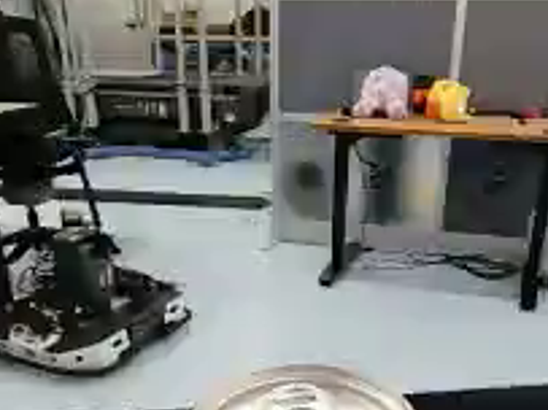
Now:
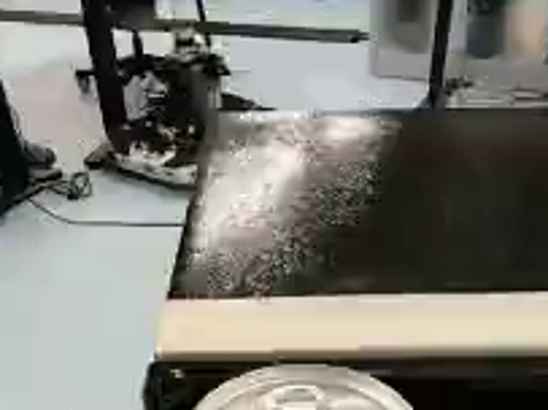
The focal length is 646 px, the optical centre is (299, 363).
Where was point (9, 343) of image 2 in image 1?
out of view
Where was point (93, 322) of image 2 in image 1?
out of view
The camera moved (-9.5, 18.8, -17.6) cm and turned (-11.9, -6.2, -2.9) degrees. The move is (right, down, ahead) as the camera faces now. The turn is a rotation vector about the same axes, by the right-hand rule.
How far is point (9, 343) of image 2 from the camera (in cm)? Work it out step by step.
Match in image 1: out of view, so can't triangulate
Estimated depth ≈ 167.3 cm
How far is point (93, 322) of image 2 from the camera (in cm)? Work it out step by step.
Match in image 1: out of view, so can't triangulate
Estimated depth ≈ 173.7 cm
